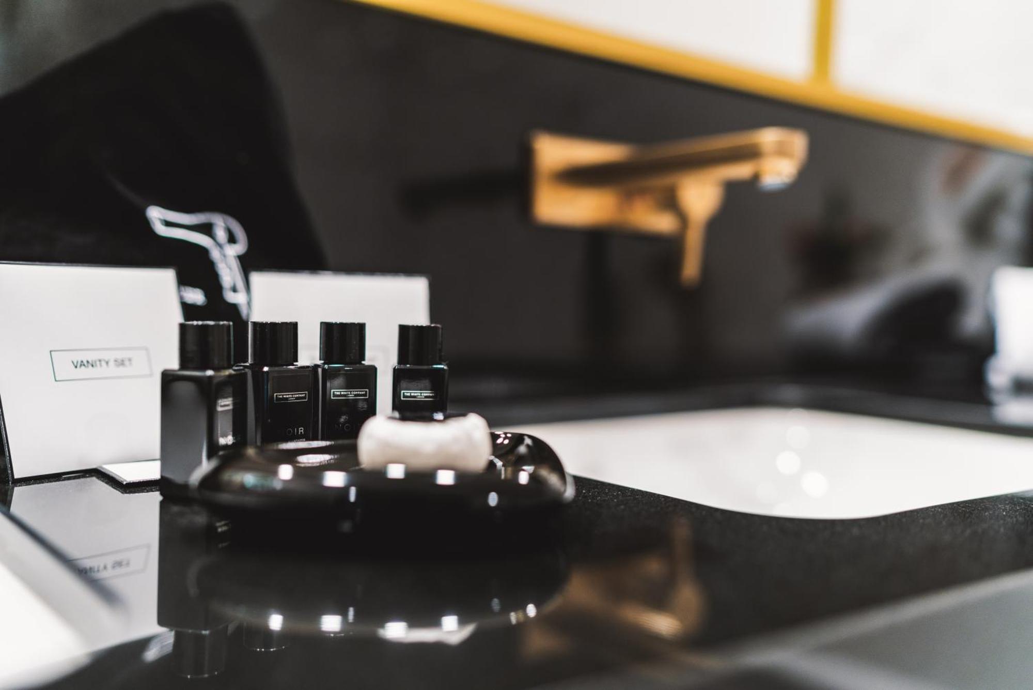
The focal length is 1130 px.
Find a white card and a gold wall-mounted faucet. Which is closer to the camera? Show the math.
White card: pixel (344, 306), depth: about 62.6 cm
Gold wall-mounted faucet: pixel (655, 183), depth: about 78.3 cm
Compare the depths: 62.6 < 78.3
Closer: white card
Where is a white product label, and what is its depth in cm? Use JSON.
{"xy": [100, 364], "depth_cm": 56.2}
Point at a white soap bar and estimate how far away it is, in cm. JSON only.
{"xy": [425, 443], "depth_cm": 43.1}
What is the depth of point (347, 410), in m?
0.520
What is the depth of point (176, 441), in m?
0.484
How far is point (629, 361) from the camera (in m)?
0.883
